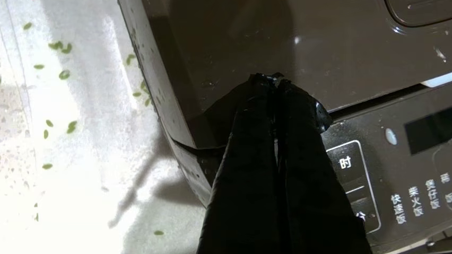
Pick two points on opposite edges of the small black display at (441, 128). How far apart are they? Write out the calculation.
Actual size ≈ 1.5 cm
Endpoints: (435, 112), (446, 142)
Apparent size = √((446 - 435)² + (142 - 112)²) = 32 px
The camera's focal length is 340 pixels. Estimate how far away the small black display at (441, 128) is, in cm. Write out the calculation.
Depth = focal length · actual size / apparent size = 340 · 1.5 / 32 = 15.9 cm
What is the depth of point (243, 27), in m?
0.137
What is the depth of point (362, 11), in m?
0.142
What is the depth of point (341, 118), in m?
0.144
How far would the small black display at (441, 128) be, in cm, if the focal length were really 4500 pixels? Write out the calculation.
Depth = focal length · actual size / apparent size = 4500 · 1.5 / 32 = 210.9 cm
